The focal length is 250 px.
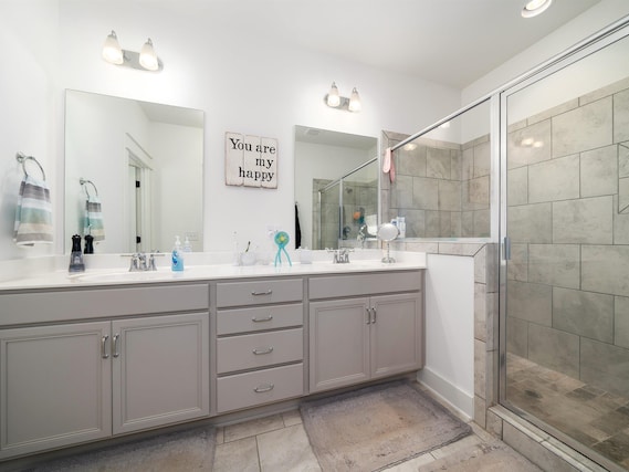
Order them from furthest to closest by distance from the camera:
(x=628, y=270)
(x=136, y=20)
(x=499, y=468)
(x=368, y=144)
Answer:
(x=368, y=144), (x=136, y=20), (x=628, y=270), (x=499, y=468)

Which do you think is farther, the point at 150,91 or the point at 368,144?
the point at 368,144

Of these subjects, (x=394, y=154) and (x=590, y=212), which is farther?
(x=394, y=154)

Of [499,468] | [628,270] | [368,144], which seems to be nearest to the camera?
[499,468]

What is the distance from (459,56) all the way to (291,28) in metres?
1.52

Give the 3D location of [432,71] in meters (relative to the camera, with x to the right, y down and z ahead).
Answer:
(1.17, -1.62, 2.48)

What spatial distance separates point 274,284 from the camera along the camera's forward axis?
1.48 meters

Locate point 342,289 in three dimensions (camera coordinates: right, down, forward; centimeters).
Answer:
(18, 34, 163)

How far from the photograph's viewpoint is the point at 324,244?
2.23m

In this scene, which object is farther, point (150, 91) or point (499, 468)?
point (150, 91)

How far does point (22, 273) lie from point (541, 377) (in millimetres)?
3232

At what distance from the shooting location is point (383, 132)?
244 cm

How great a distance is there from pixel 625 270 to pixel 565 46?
169 centimetres

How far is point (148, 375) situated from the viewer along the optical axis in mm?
1275

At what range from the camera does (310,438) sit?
1.36m

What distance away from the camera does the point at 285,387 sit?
149 cm

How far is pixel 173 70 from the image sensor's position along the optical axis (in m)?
1.84

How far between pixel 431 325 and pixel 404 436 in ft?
2.38

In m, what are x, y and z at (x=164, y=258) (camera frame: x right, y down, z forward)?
(-1.06, 0.16, 1.80)

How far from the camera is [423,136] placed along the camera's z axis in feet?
7.52

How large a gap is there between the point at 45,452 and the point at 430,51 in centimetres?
363

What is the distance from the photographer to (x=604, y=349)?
1.59 m

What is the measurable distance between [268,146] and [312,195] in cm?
53
